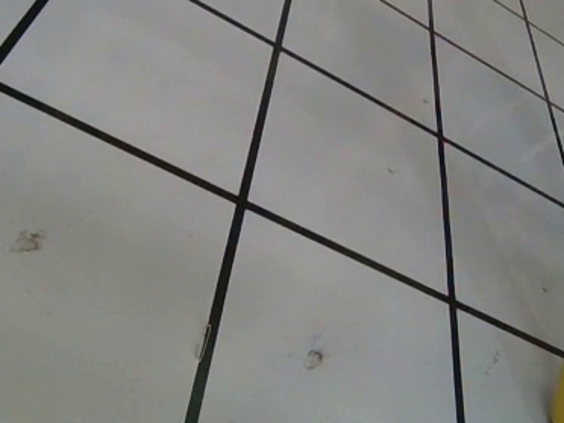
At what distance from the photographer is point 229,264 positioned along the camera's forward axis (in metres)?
0.21

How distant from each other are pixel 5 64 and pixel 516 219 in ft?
0.82

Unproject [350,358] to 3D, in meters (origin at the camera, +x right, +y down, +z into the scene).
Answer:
(0.024, 0.050, 0.213)

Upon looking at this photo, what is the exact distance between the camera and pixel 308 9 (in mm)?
320

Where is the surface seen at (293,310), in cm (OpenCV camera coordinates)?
(0.4, 3.4, 21.1)

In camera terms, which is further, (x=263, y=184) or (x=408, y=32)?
(x=408, y=32)

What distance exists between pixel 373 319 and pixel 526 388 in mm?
75

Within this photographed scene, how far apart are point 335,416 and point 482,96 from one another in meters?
0.24

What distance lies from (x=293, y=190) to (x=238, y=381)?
3.29 inches

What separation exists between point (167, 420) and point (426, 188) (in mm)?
170

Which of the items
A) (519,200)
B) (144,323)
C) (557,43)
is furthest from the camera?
(557,43)

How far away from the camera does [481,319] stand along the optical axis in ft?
0.85

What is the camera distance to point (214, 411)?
0.18 m

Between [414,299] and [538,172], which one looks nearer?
[414,299]

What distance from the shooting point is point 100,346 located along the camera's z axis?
0.17 m

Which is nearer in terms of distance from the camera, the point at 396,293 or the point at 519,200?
the point at 396,293

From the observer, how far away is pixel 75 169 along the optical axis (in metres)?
0.19

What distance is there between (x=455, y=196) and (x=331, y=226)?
8.6cm

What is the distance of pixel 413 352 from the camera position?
0.23 metres

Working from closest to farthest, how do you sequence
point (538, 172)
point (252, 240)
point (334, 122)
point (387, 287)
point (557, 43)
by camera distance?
point (252, 240) → point (387, 287) → point (334, 122) → point (538, 172) → point (557, 43)

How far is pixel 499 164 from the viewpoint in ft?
1.10

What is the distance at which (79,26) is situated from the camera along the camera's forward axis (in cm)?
22.7

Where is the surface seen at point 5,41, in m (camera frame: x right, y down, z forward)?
(-0.099, -0.061, 0.205)
